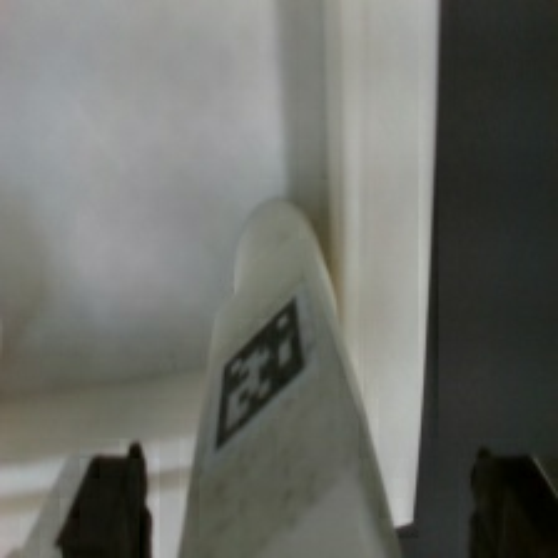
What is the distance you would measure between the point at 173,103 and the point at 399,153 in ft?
0.24

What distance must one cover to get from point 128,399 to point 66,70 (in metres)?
0.06

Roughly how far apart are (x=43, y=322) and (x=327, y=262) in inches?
3.95

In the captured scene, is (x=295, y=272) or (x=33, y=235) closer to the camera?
(x=295, y=272)

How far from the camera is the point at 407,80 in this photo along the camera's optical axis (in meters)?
0.11

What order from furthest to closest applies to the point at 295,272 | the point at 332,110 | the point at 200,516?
the point at 332,110 → the point at 295,272 → the point at 200,516

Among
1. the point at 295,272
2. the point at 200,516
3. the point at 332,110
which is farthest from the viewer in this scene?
the point at 332,110

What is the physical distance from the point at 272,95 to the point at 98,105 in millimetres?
56

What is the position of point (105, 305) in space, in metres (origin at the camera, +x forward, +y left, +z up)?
(0.139, 0.062, -0.006)

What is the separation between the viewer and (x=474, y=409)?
0.17m

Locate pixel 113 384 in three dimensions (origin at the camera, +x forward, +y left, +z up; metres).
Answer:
(0.145, 0.062, -0.023)

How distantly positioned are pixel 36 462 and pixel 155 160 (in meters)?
0.06

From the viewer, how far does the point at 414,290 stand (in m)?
0.12

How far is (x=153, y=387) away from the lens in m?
0.14

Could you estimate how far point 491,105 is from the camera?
142 mm

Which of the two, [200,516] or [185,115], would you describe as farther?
[185,115]

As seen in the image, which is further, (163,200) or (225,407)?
(163,200)

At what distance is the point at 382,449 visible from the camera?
0.440 ft

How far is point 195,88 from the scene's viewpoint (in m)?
0.13

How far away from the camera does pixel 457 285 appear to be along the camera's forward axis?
6.11 inches

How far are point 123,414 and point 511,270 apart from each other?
0.489 feet

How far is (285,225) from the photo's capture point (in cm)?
12.6

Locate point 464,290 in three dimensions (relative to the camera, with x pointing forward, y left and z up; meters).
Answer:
(0.156, -0.072, -0.003)
